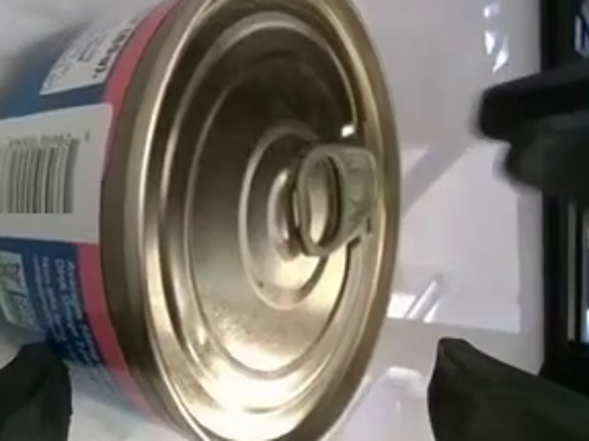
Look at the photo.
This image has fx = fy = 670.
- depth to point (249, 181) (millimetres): 104
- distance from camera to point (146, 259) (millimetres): 85
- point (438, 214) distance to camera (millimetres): 311
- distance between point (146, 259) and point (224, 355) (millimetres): 24
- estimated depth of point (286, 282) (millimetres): 114
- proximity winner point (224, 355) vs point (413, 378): point (224, 355)
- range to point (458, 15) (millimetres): 319
